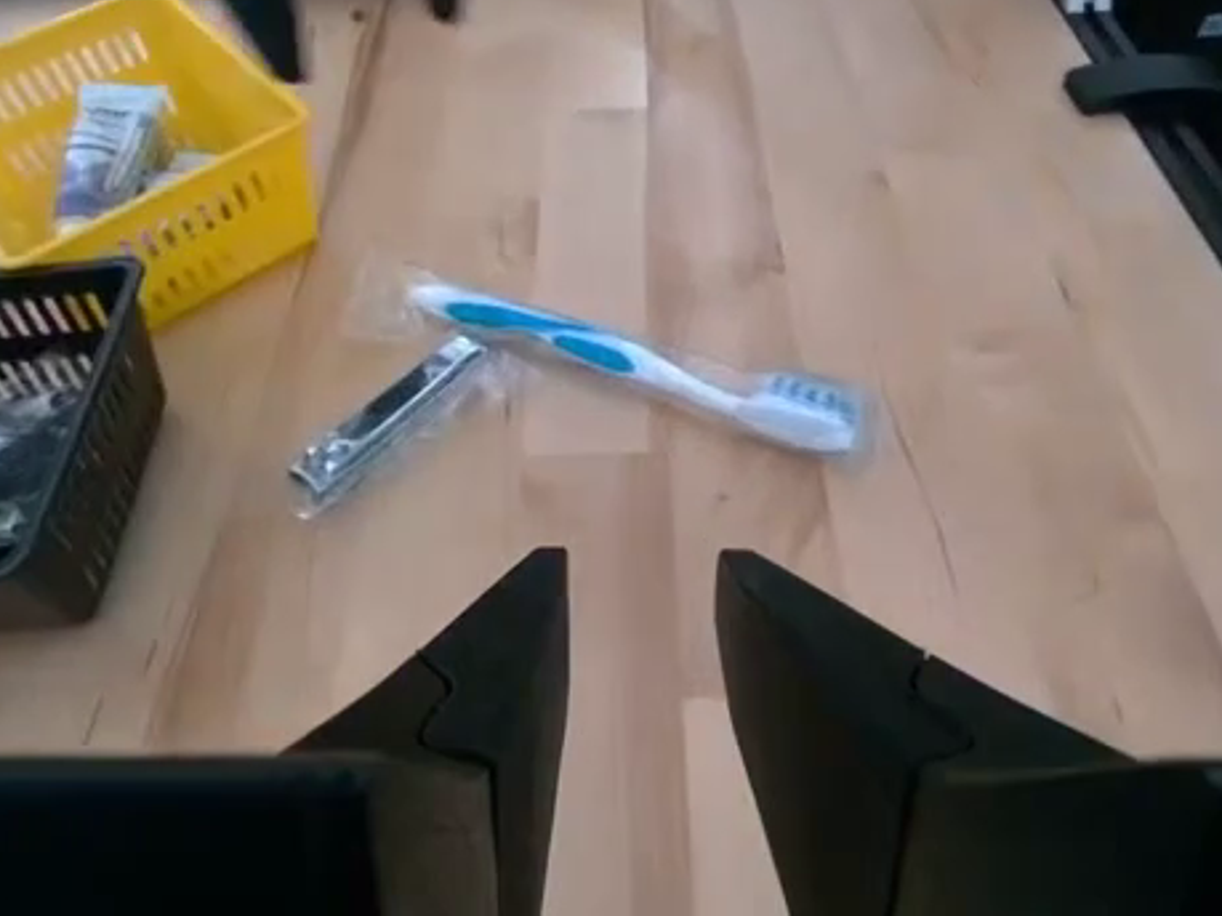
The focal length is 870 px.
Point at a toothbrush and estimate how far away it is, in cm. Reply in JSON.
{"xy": [802, 411], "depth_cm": 25.1}
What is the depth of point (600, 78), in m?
0.396
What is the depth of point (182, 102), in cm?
38.1
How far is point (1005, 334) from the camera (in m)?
0.285
